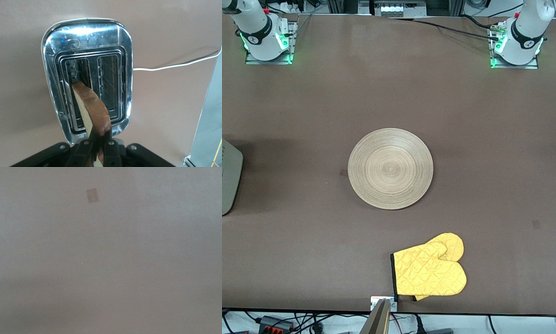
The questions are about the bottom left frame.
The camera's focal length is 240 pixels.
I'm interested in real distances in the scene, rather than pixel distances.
How far from pixel (154, 192) is pixel (152, 231)? Use a full sentence.
The actual distance between pixel (152, 231) and pixel (154, 192) is close to 8.7 centimetres.
How far away from the viewer does pixel (217, 218) sit? Use a full sentence.
Pixel (217, 218) appears at a camera distance of 56.7 centimetres.
Depth reading at pixel (182, 208)? Use a full sentence.
The z-distance from the camera to pixel (182, 208) is 56.3 centimetres.
So is pixel (143, 184) further from the camera than 30 centimetres, would you say? Yes or no?
Yes.
How much distance separates the camera from pixel (154, 192)? Use a full sentence.
In camera coordinates, pixel (154, 192) has a depth of 55.9 centimetres.
From this vantage point, how far off is pixel (160, 302)? Use a full sentence.
Along the camera's viewing axis, pixel (160, 302) is 57.8 centimetres out.
Pixel (152, 231) is how far from the camera? Use a full sentence.
The z-distance from the camera to pixel (152, 231) is 56.5 centimetres.
